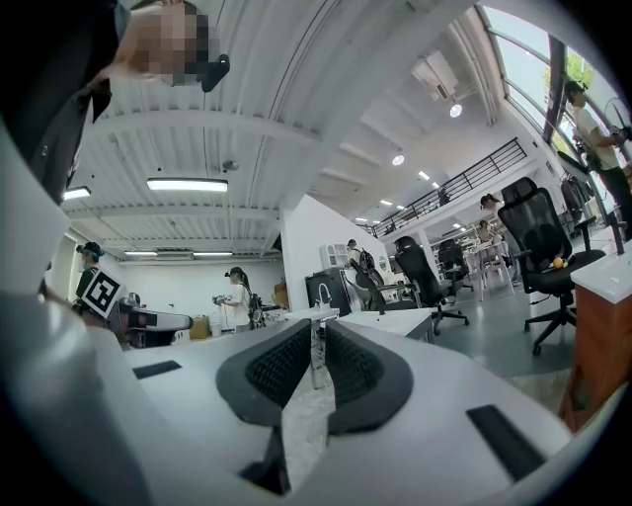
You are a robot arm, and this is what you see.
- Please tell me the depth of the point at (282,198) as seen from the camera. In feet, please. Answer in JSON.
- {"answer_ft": 9.4}
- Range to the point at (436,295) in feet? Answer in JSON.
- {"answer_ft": 4.2}
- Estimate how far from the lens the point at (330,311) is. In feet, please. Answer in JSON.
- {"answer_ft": 5.2}
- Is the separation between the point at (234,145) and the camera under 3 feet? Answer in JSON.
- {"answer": false}
